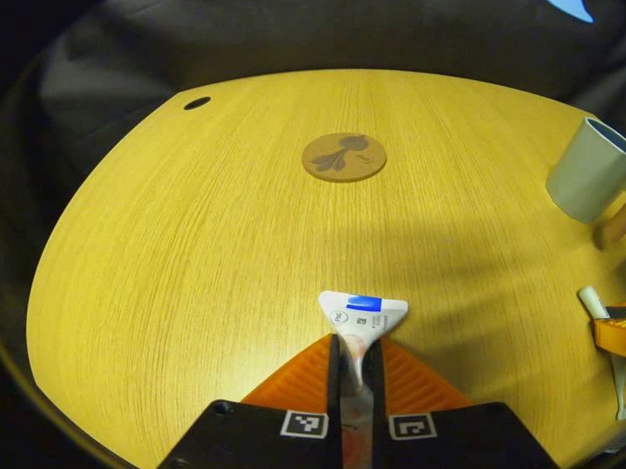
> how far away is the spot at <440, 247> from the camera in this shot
17.4 cm
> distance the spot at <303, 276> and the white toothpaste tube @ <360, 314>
5.3 cm
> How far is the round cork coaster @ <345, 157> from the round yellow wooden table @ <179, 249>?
17.9 cm
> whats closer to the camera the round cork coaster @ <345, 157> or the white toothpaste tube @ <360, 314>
the white toothpaste tube
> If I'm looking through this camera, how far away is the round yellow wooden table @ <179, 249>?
21.0 cm
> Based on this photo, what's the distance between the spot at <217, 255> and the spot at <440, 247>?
17.0 cm
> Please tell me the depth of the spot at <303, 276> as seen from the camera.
17.9 cm
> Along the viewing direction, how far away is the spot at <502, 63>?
32.4 cm
